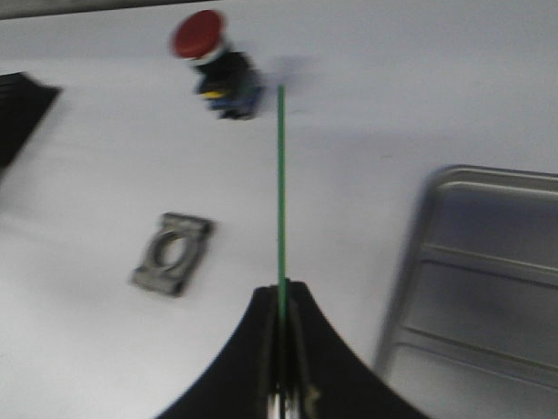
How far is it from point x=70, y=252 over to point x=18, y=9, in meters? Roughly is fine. Straight line: 0.40 meters.
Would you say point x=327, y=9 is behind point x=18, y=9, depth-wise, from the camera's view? No.
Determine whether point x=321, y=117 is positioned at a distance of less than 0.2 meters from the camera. No.
